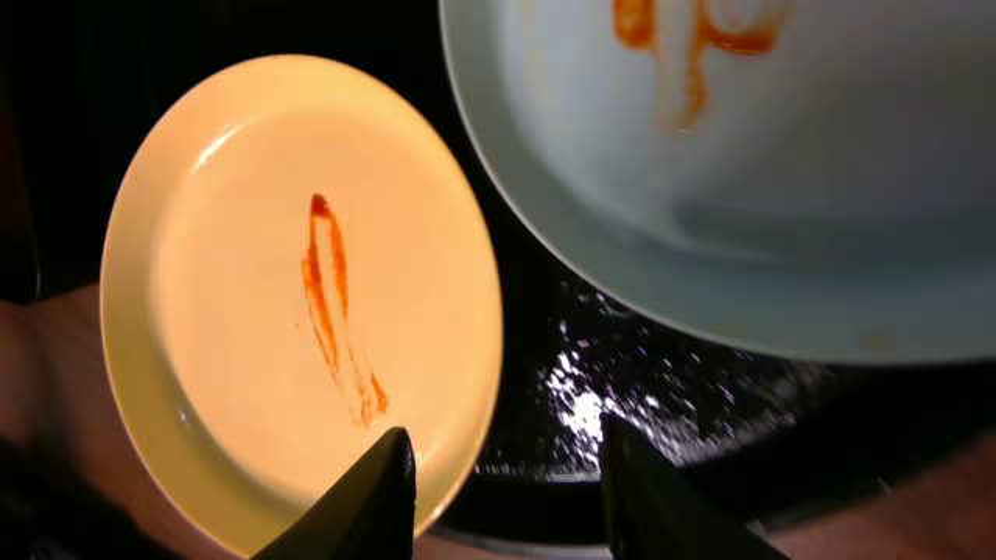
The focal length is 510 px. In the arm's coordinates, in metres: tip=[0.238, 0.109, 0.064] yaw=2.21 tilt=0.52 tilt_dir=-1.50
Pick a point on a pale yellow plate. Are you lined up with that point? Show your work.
Pale yellow plate: pixel (268, 374)
Where the gripper would land: (595, 356)
Gap right in the image ≈ -0.135 m
Gap up in the image ≈ -0.023 m
Image right, in the arm's axes = (cos(yaw), sin(yaw)) = (cos(2.21), sin(2.21)) = (-0.597, 0.803)
Image up, in the arm's axes = (-sin(yaw), cos(yaw)) = (-0.803, -0.597)
Move = gap right * image right + gap up * image up = -0.135 * (-0.597, 0.803) + (-0.023) * (-0.803, -0.597) = (0.099, -0.095) m
Target = tip + move = (0.238, 0.109) + (0.099, -0.095) = (0.337, 0.014) m
Length of the move = sqrt(0.099^2 + (-0.095)^2) = 0.137 m
Lined up (within 0.02 m)? 0.137 >= 0.02, so no
